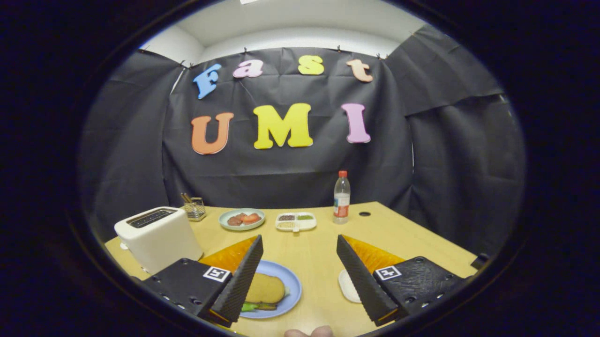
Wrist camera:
The distance between the lens and the spot at (x=288, y=100) is 0.866 m.
The camera sees the spot at (x=244, y=80) at a depth of 0.824 m.
The camera sees the spot at (x=380, y=176) at a depth of 0.909 m.
The scene depth at the spot at (x=311, y=113) is 0.883 m.
The camera's distance to the spot at (x=275, y=229) comes out to 0.537 m.
Looking through the camera, the spot at (x=298, y=185) is about 0.898 m away.
From the viewpoint of this photo, the spot at (x=326, y=179) is 0.905 m away.
